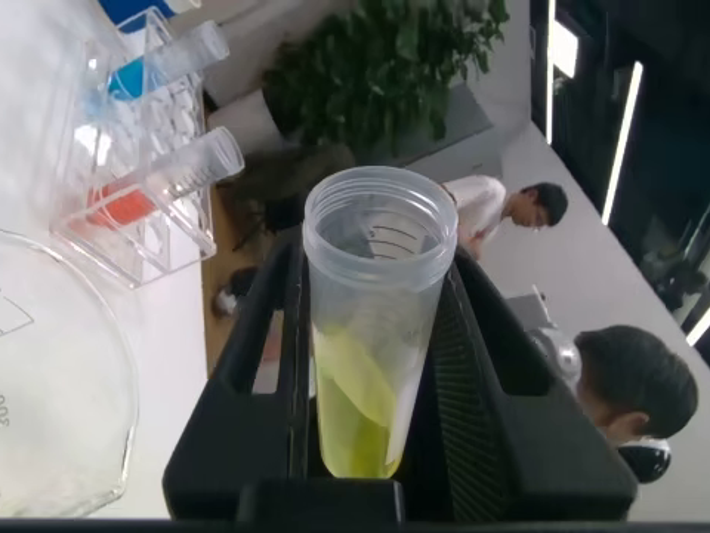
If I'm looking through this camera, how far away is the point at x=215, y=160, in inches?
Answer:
11.8
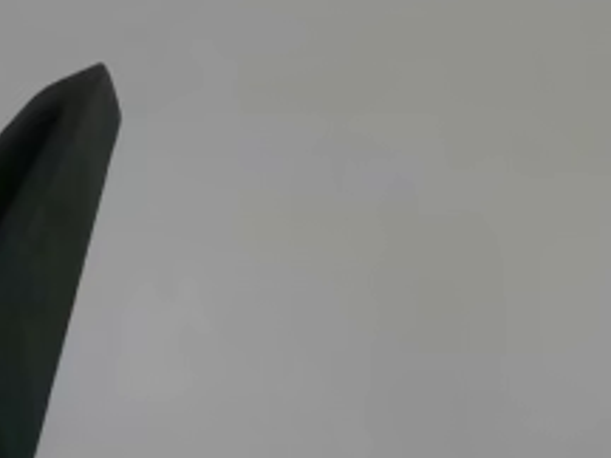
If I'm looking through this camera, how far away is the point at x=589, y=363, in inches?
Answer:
10.0
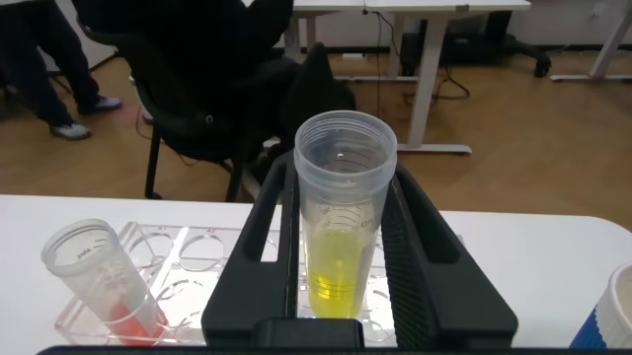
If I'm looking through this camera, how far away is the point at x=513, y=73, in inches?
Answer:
94.3
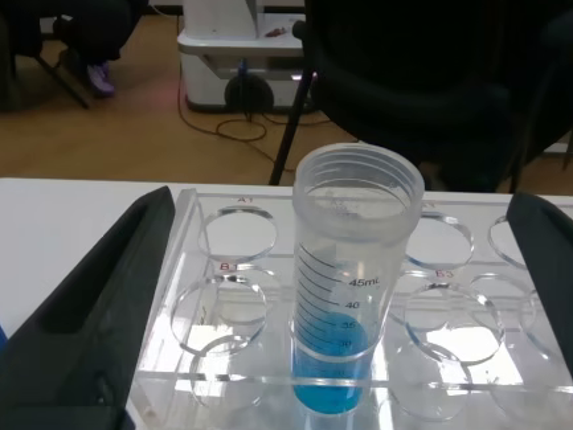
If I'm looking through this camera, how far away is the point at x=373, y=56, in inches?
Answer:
32.9
